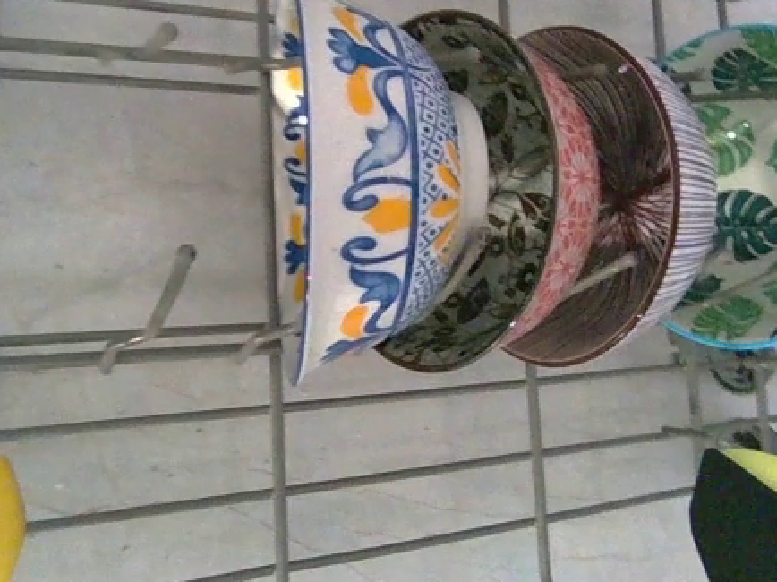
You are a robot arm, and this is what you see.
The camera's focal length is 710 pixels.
**Question:** Where does the pink bowl at <579, 176> sit, left or right, with respect to the gripper?
(1) right
(2) left
**Answer:** (1)

**Question:** Along the approach axis only, how far from the fingertips to the pink bowl at <579, 176>?
(1) 11.3 centimeters
(2) 20.5 centimeters
**Answer:** (1)

